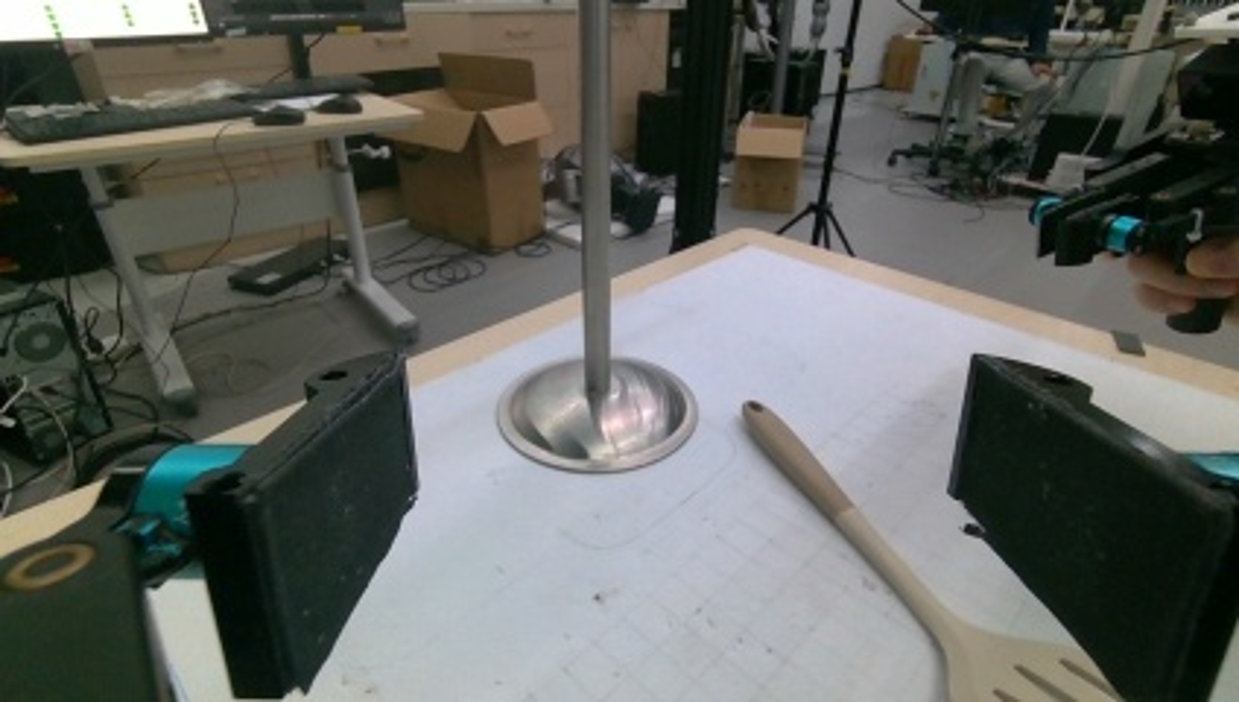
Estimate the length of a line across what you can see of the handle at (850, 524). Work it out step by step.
Real size: about 19.9 cm
Endpoints: (745, 402), (955, 646)
Size in the image = sqrt((955 - 745)^2 + (646 - 402)^2) = 322 px
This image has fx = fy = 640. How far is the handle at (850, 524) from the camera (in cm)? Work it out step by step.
Distance from the camera = focal length * real size / size in the image = 640 * 19.9 / 322 = 39.6 cm
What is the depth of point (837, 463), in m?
0.43
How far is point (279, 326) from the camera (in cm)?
190.5
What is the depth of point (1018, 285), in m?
2.20
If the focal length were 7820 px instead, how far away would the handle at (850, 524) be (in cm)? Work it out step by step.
Distance from the camera = focal length * real size / size in the image = 7820 * 19.9 / 322 = 483.3 cm
